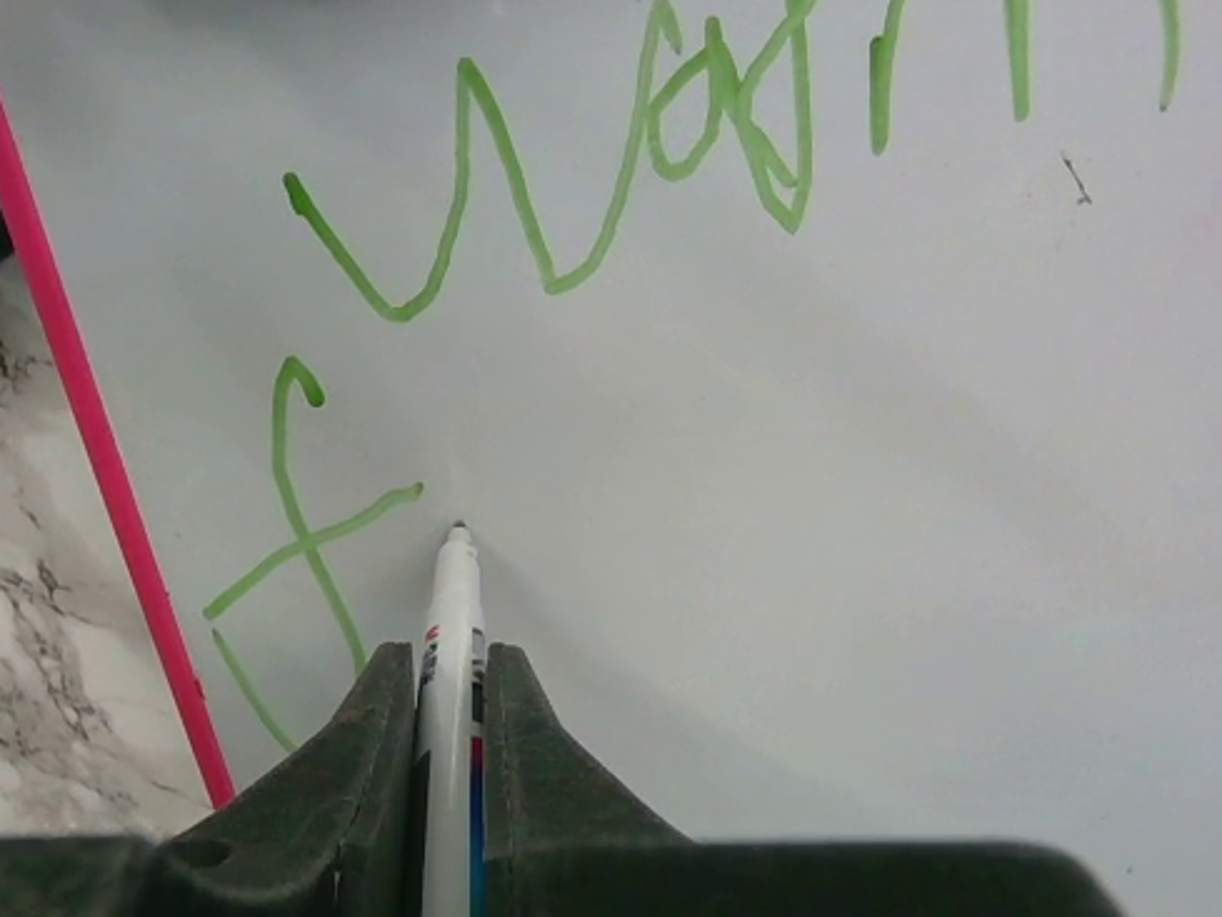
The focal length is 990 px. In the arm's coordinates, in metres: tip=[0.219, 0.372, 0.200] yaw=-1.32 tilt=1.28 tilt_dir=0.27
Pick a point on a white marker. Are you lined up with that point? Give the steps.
White marker: at (456, 648)
Going straight down, the gripper lands at: (458, 672)
Error right in the picture ≈ 0.000 m
Error up in the picture ≈ 0.002 m
Picture right, in the arm's axes = (cos(yaw), sin(yaw)) = (cos(-1.32), sin(-1.32)) = (0.248, -0.969)
Picture up, in the arm's axes = (-sin(yaw), cos(yaw)) = (0.969, 0.248)
Move = error right × picture right + error up × picture up = 0.000 × (0.248, -0.969) + 0.002 × (0.969, 0.248) = (0.002, 0.000) m
Goal = tip + move = (0.219, 0.372) + (0.002, 0.000) = (0.221, 0.372) m
Length of the move = √(0.002² + 0.000²) = 0.002 m
Lined up (within 0.02 m)? 0.002 < 0.02, so yes
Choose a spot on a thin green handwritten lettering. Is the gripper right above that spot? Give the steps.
Thin green handwritten lettering: at (306, 543)
Going straight down, the gripper lands at: (458, 672)
Error right in the picture ≈ -0.033 m
Error up in the picture ≈ 0.034 m
Picture right, in the arm's axes = (cos(yaw), sin(yaw)) = (cos(-1.32), sin(-1.32)) = (0.248, -0.969)
Picture up, in the arm's axes = (-sin(yaw), cos(yaw)) = (0.969, 0.248)
Move = error right × picture right + error up × picture up = -0.033 × (0.248, -0.969) + 0.034 × (0.969, 0.248) = (0.025, 0.040) m
Goal = tip + move = (0.219, 0.372) + (0.025, 0.040) = (0.244, 0.412) m
Length of the move = √(0.025² + 0.040²) = 0.047 m
Lined up (within 0.02 m)? 0.047 ≥ 0.02, so no
